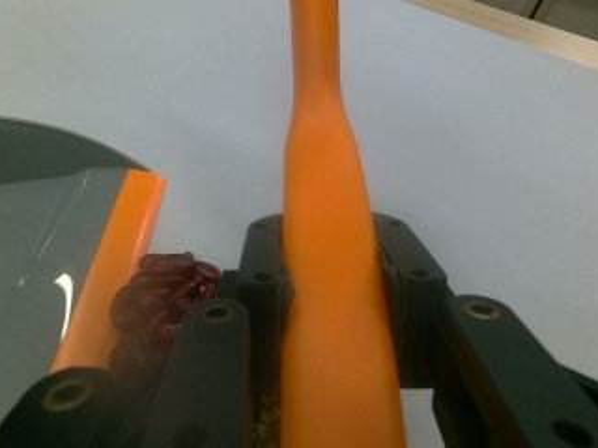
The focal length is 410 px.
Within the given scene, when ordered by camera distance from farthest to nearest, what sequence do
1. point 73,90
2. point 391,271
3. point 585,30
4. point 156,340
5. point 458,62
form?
point 585,30
point 458,62
point 73,90
point 156,340
point 391,271

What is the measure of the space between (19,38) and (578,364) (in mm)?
343

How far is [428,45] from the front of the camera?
0.288m

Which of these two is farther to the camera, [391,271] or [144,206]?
[144,206]

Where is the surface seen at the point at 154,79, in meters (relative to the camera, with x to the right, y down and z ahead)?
(-0.086, -0.086, 0.236)

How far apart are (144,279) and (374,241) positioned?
0.095m

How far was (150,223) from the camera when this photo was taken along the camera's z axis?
0.171 meters

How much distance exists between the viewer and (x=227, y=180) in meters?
0.193

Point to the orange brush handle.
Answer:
[322, 187]

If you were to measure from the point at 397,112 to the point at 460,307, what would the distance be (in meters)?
0.186

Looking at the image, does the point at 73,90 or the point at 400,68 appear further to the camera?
the point at 400,68

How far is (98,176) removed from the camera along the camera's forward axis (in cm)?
18.6

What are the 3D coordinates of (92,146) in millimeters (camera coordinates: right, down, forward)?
(-102, -38, 197)

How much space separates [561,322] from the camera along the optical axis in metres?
0.163

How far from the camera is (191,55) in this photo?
25.5cm

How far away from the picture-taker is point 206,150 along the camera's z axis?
8.03 inches

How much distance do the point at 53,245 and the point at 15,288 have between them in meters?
0.021

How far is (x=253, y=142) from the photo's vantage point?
210mm
